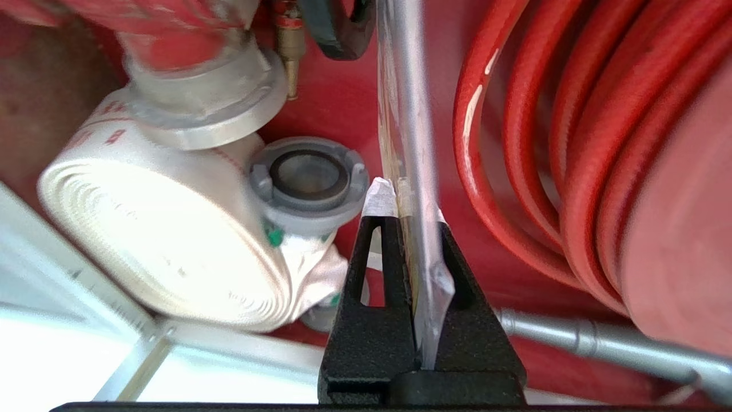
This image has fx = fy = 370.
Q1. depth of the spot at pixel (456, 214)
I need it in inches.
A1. 16.3

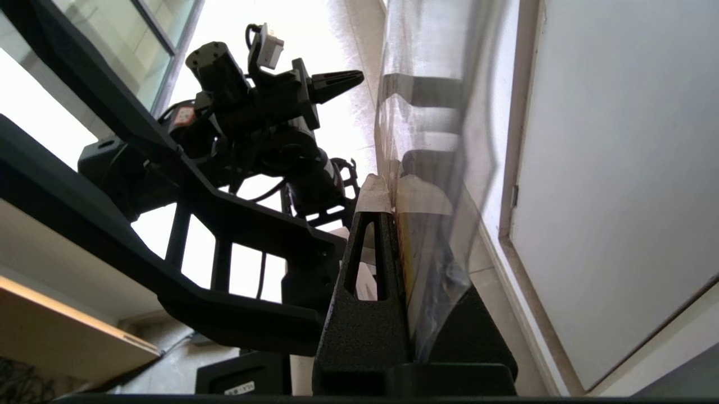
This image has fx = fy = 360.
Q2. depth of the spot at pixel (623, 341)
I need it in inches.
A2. 26.9

